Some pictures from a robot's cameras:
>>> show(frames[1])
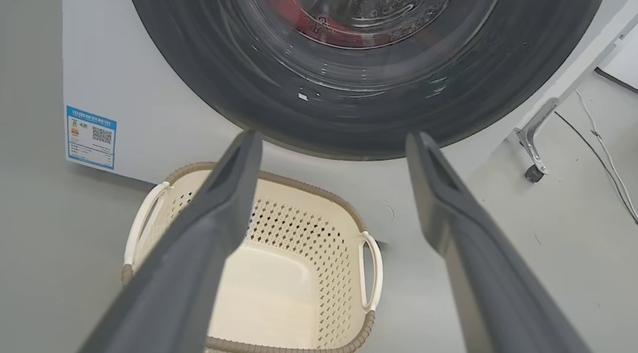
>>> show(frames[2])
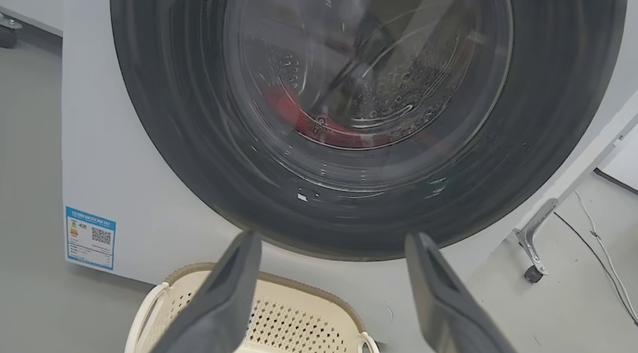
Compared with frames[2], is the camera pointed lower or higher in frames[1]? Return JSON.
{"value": "lower"}
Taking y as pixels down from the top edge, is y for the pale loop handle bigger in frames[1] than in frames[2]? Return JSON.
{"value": "no"}
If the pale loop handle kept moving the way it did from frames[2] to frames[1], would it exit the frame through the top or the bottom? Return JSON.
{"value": "the top"}
